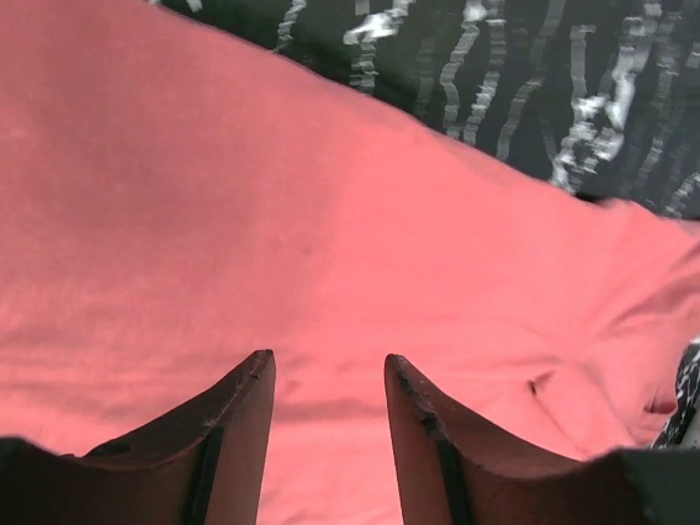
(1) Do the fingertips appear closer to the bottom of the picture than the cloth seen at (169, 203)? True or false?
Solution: True.
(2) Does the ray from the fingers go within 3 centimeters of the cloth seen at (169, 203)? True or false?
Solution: False.
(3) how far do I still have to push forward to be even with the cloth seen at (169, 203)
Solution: 6.5 centimeters along the approach axis.
